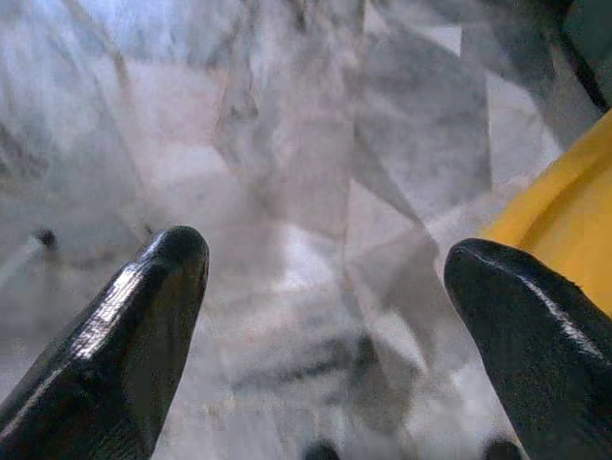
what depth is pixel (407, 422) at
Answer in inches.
~27 inches.
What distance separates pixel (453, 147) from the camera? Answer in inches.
~34 inches.
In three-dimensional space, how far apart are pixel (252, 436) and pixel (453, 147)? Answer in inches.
~28 inches.
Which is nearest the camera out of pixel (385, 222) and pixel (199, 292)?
Pixel (199, 292).
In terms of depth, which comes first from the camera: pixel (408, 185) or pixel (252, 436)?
Pixel (252, 436).
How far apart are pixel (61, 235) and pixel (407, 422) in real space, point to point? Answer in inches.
~30 inches.
